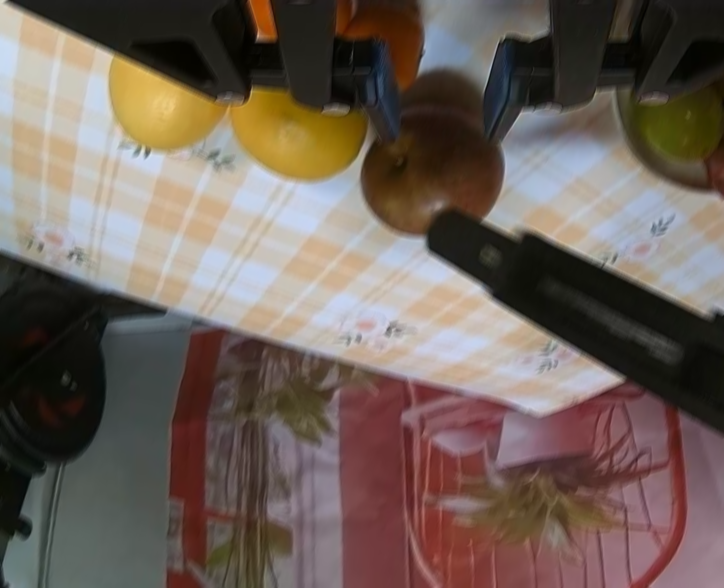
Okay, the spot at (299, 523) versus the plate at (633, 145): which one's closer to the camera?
The plate at (633, 145) is nearer.
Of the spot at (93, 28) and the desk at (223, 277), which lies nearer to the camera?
The spot at (93, 28) sits closer.
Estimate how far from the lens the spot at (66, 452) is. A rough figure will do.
It's 108 cm away.
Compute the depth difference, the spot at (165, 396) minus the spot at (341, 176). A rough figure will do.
About 108 cm further away.
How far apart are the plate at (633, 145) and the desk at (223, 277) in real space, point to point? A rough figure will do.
roughly 29 cm
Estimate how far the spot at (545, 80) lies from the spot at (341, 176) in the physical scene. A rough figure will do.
Just about 18 cm.
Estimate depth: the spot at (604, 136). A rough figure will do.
I'd say 23 cm.
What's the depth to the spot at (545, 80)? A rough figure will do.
About 9 cm from the camera.
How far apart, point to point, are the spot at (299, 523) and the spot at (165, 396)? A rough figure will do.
77 cm or so.
